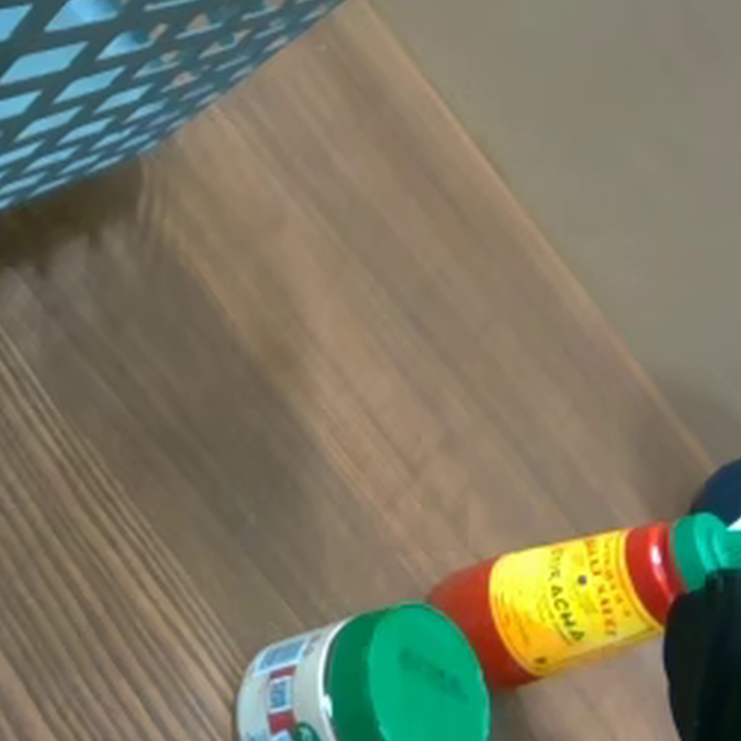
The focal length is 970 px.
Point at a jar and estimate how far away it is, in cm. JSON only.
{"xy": [366, 692], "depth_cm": 34.6}
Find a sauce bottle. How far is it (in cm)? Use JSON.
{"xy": [549, 606], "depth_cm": 44.3}
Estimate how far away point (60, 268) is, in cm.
46.1
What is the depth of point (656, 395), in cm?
79.1
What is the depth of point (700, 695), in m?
0.09
